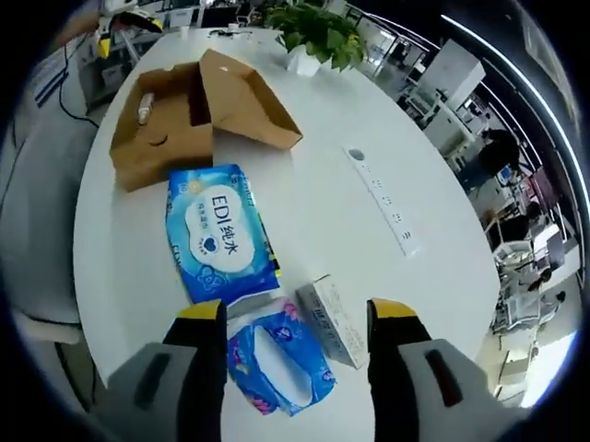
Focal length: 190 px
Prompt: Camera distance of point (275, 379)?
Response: About 134mm from the camera.

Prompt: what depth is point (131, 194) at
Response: I'd say 223mm.

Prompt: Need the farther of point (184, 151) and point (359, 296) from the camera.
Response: Point (359, 296) is deeper.

